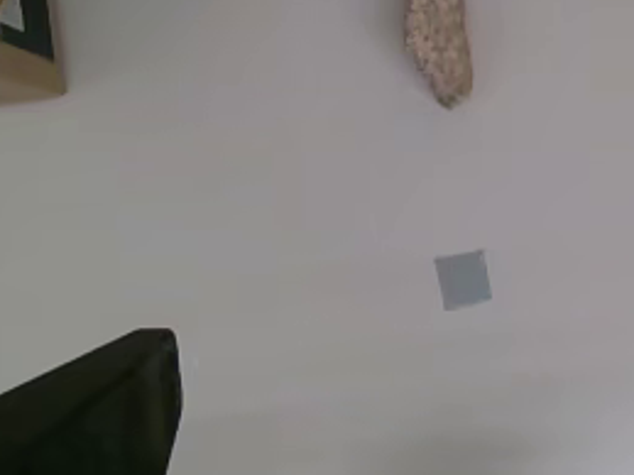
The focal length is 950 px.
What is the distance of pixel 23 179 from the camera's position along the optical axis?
47.5 centimetres

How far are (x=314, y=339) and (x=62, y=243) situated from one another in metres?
0.129

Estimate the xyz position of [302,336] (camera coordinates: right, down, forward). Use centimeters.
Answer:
(-0.5, 4.7, 46.1)

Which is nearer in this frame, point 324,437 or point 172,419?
point 172,419

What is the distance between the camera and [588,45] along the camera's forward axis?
44.4 cm

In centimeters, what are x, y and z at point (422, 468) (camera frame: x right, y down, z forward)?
(5.2, 11.1, 45.6)

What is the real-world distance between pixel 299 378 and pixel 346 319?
0.117 feet

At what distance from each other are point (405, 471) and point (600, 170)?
17.3cm

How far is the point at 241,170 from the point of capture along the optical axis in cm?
46.3

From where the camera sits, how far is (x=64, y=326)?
474mm

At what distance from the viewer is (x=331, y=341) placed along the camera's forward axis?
0.460m

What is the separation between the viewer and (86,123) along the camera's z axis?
471 mm

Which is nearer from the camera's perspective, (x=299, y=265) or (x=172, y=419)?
(x=172, y=419)

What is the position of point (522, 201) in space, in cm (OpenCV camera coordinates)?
(10.0, -1.7, 44.9)

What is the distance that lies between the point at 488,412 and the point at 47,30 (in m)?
0.271

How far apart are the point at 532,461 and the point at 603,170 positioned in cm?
14.4

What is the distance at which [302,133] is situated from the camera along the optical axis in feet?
1.509

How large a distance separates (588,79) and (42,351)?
0.292 metres

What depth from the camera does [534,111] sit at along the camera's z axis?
1.468 feet

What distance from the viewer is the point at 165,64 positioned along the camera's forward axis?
1.531 ft
